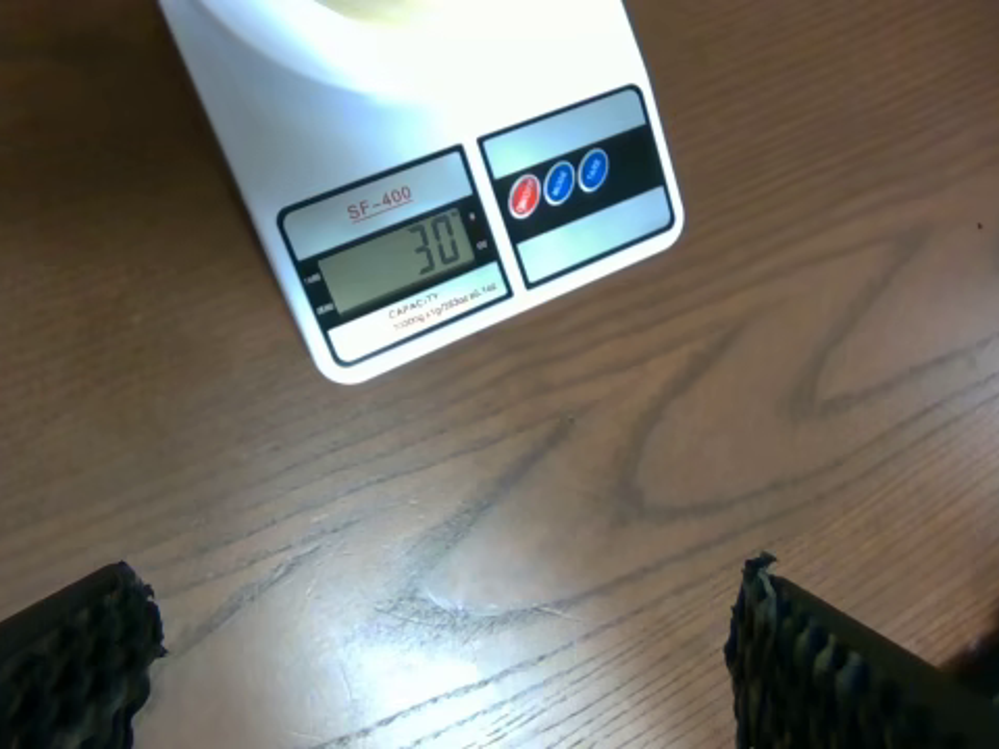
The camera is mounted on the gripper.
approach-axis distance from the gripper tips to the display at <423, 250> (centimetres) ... 15.4
